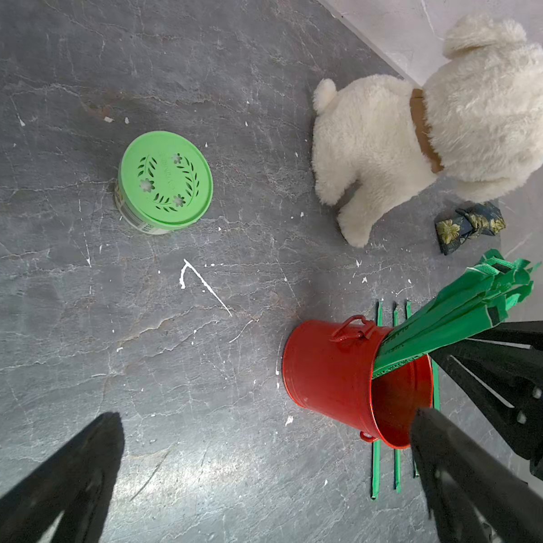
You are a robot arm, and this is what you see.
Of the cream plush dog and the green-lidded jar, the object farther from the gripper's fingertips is the cream plush dog.
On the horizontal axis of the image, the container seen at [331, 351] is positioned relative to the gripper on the right.
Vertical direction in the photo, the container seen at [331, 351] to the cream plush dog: up.
